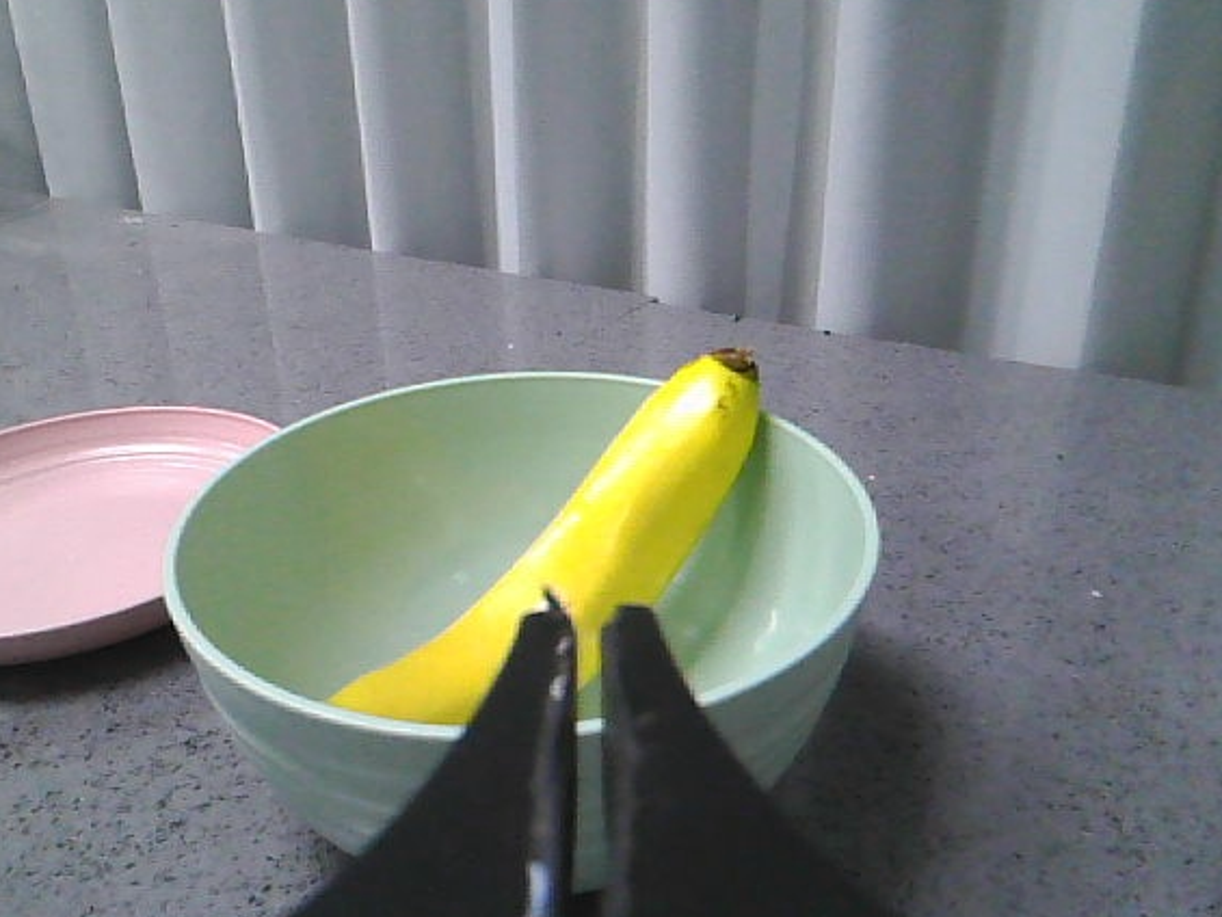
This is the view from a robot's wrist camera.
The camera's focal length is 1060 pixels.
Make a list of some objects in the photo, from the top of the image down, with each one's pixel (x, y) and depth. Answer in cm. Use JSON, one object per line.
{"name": "yellow banana", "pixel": [623, 535], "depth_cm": 32.2}
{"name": "light green bowl", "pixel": [349, 537], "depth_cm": 35.8}

